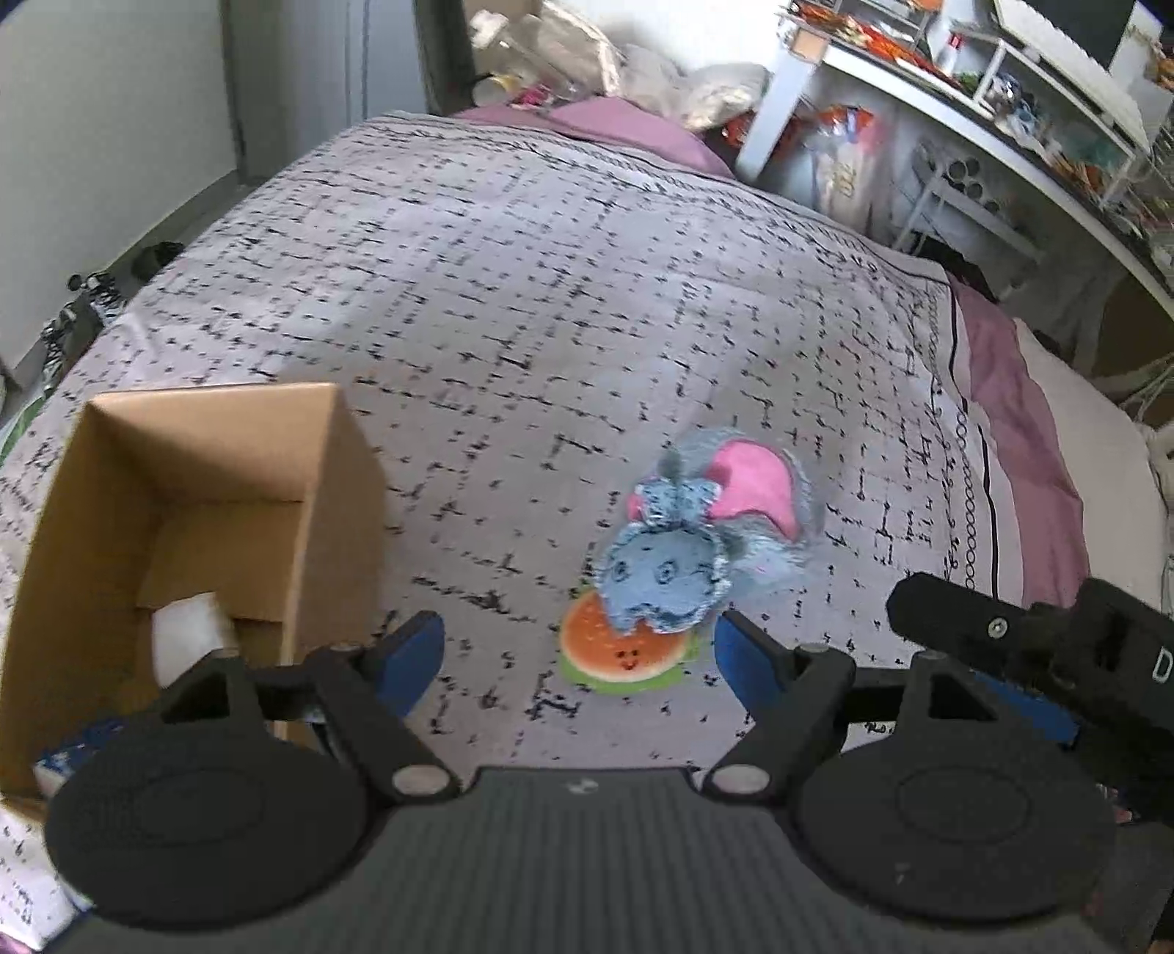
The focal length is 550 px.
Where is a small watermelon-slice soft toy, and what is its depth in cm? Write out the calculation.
Pixel: (605, 660)
Opposite edges: (561, 627), (681, 675)
Size in the image = sqrt((681 - 561)^2 + (675 - 627)^2) = 129 px
Real size: about 5.7 cm
Distance from the camera = focal length * real size / size in the image = 550 * 5.7 / 129 = 24.3 cm
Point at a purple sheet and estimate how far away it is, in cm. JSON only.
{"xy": [1049, 508], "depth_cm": 34.9}
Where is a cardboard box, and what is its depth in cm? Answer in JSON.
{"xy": [242, 494], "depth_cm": 25.8}
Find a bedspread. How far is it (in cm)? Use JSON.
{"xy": [527, 310], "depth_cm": 38.2}
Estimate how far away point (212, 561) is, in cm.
24.6
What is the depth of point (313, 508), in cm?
17.5
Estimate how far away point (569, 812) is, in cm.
5.5
